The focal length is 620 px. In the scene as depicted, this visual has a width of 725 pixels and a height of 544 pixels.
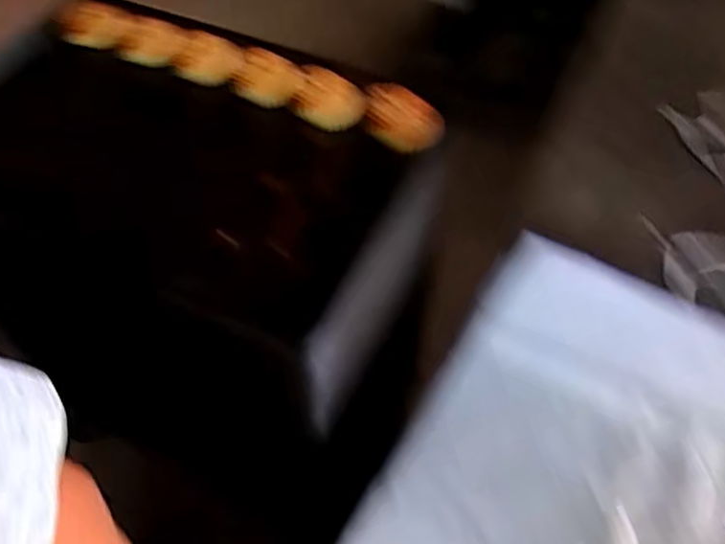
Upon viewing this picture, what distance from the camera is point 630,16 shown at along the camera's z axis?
1179 millimetres

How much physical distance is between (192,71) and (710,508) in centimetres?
76.7

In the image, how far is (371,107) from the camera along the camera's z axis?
0.732m

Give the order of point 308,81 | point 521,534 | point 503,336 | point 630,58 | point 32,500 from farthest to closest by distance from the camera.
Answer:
point 630,58 → point 308,81 → point 503,336 → point 521,534 → point 32,500

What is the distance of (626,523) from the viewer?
583mm

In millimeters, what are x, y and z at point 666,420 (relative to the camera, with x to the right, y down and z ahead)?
(296, 146, 633)

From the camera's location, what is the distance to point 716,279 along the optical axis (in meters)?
0.747

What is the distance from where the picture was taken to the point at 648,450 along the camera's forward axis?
0.617 m

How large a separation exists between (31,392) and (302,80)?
0.572 meters

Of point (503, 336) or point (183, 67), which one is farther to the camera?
point (183, 67)

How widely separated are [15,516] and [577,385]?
535 mm

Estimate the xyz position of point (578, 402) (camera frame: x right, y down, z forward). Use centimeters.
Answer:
(21.4, 13.0, 63.6)

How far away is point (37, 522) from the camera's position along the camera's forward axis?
25.4 centimetres

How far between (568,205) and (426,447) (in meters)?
0.365

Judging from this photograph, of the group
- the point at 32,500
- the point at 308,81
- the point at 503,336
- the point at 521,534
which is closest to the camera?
the point at 32,500

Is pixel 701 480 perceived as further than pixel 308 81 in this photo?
No

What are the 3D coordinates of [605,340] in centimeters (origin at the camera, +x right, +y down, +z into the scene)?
(25.2, 7.1, 66.8)

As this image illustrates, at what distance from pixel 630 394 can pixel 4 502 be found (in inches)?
22.78

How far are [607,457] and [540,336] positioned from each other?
129mm

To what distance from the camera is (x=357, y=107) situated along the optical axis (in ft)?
2.473

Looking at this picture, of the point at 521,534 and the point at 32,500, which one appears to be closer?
the point at 32,500

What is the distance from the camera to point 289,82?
77.0 centimetres

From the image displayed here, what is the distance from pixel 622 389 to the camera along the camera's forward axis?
64.7 centimetres
